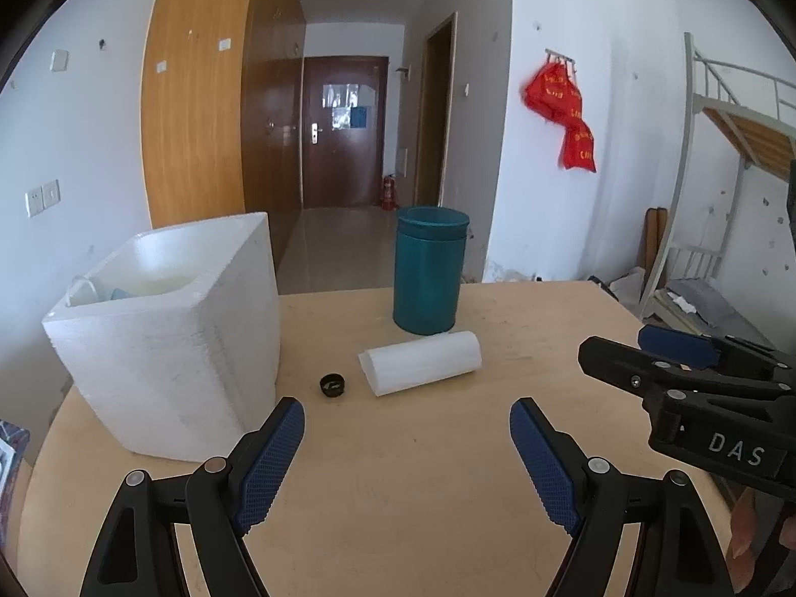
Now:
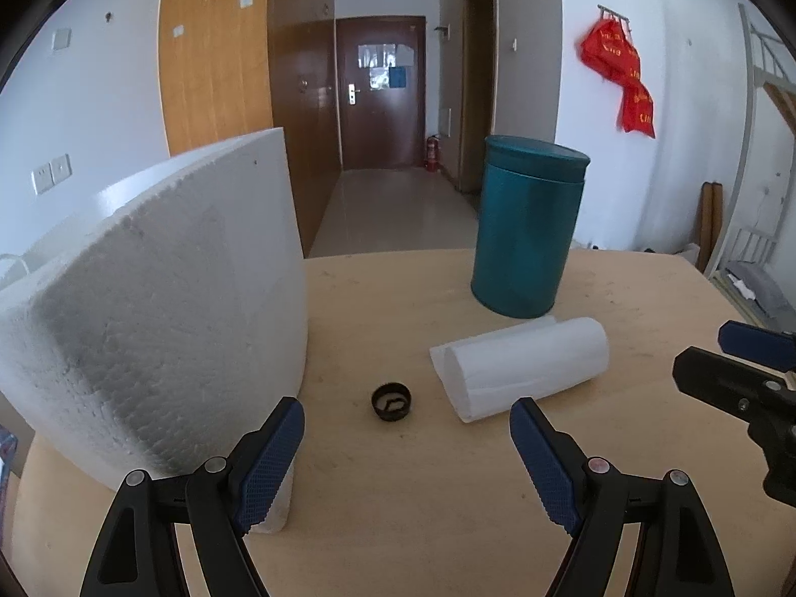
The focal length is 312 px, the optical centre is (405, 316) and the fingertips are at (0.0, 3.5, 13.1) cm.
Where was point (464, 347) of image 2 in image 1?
[376, 352]
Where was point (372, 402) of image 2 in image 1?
[320, 385]
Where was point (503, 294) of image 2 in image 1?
[414, 319]
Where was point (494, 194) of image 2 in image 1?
[402, 253]
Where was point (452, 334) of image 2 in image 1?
[373, 345]
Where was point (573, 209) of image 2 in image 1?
[459, 259]
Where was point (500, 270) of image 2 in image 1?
[409, 303]
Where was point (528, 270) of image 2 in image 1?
[428, 302]
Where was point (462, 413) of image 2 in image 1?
[375, 391]
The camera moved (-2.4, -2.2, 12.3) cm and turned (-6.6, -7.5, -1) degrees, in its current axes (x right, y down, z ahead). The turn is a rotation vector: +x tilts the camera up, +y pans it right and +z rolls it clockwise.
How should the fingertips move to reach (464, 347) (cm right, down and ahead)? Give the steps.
Match in image 1: (376, 352)
Lens distortion: small
Without the rotation = (376, 352) rotated by (6.6, 7.5, 1) degrees = (417, 316)
Parallax in x = 417 − 464 = -47 px
Pixels from centre = 417 − 405 = 12 px
Depth = (focal length × move right − pixels from centre × move ahead) / parallax = (312 × (-2.4) − 12 × 12.3) / (-47) = (-748.8 − 147.6) / (-47) = -896.4 / (-47) = 19.1 cm
Right of the camera = (x − centre x) × depth / focal length = (464 − 405) × 19.1 / 312 = 3.6 cm
Down from the camera = (y − centre y) × depth / focal length = (347 − 316) × 19.1 / 312 = 1.9 cm
Offset = (right, down, depth) − fingertips = (3.6, 1.9, 19.1) − (0.0, 3.5, 13.1) = (3.6, -1.6, 6.0) cm
Between the fingers? no
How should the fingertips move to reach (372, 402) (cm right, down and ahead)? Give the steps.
Match in image 1: (320, 385)
Lens distortion: small
Without the rotation = (320, 385) rotated by (6.6, 7.5, 1) degrees = (363, 346)
Parallax in y = 346 − 402 = -56 px
Pixels from centre = 346 − 316 = 30 px
Depth = (focal length × move down − pixels from centre × move ahead) / parallax = (312 × (-2.2) − 30 × 12.3) / (-56) = (-686.4 − 369) / (-56) = -1055.4 / (-56) = 18.8 cm
Right of the camera = (x − centre x) × depth / focal length = (372 − 405) × 18.8 / 312 = -2.0 cm
Down from the camera = (y − centre y) × depth / focal length = (402 − 316) × 18.8 / 312 = 5.2 cm
Offset = (right, down, depth) − fingertips = (-2.0, 5.2, 18.8) − (0.0, 3.5, 13.1) = (-2.0, 1.7, 5.7) cm
Between the fingers? no
